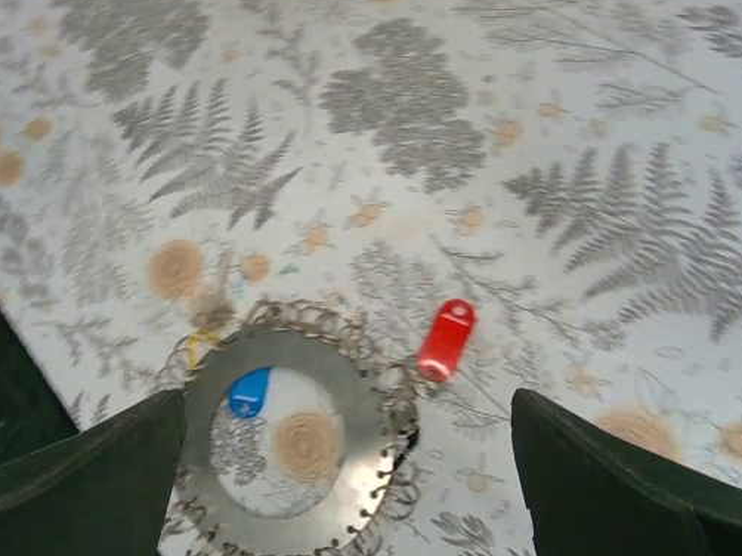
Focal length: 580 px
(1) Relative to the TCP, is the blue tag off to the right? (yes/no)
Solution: no
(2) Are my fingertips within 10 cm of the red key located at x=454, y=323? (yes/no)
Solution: no
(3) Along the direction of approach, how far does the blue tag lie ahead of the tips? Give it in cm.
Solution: 11.2 cm
